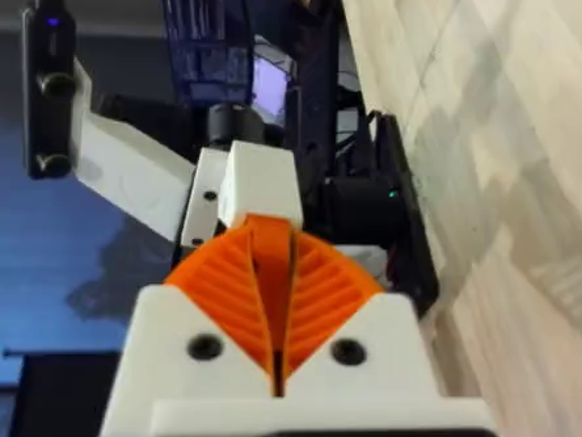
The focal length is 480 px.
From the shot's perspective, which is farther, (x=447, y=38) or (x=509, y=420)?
(x=447, y=38)

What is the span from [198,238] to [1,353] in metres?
1.964

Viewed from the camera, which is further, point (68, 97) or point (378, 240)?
point (378, 240)

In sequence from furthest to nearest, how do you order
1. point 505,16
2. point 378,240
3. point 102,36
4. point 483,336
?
point 102,36 → point 378,240 → point 483,336 → point 505,16

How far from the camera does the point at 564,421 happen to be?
0.765 feet

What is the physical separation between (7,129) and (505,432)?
2247 mm

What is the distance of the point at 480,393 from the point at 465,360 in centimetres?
2.4

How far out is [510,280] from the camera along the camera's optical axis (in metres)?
0.272

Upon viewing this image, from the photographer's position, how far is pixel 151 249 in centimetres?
200.5

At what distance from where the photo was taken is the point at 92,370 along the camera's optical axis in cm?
168.8

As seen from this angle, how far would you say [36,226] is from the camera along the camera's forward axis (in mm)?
1959

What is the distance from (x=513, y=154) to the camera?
0.268 metres

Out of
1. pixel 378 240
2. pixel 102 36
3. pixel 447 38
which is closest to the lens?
pixel 447 38

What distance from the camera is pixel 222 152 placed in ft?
0.853

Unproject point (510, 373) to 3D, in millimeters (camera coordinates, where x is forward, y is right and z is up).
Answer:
(273, 122, -86)

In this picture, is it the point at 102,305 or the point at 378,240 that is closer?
the point at 378,240

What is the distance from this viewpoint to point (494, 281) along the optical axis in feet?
0.945

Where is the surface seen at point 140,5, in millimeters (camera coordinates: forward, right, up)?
(1981, -632, 895)

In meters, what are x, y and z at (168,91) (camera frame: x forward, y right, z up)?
(2.085, -0.541, 0.562)

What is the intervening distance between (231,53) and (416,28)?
1514 millimetres

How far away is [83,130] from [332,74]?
0.510 m

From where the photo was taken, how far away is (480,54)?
29.7 cm

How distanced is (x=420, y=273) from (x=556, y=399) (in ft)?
0.450
